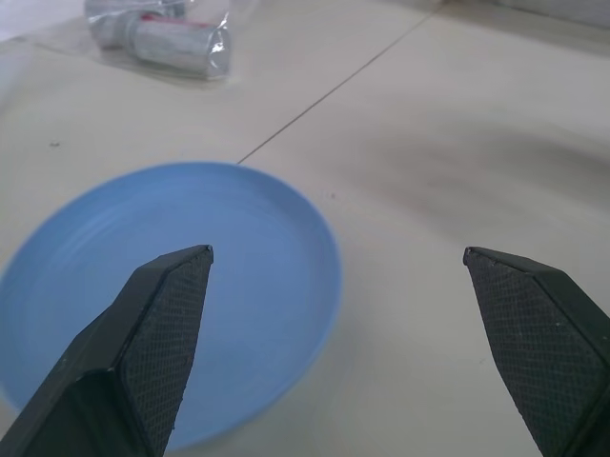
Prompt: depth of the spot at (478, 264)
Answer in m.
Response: 0.09 meters.

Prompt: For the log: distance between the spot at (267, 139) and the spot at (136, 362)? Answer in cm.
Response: 32 centimeters.

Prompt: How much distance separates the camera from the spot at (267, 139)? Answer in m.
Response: 0.36 meters.

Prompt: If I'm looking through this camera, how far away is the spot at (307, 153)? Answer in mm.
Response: 343 millimeters.

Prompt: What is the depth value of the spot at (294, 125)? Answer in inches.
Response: 15 inches.

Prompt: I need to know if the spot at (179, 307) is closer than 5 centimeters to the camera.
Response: No.

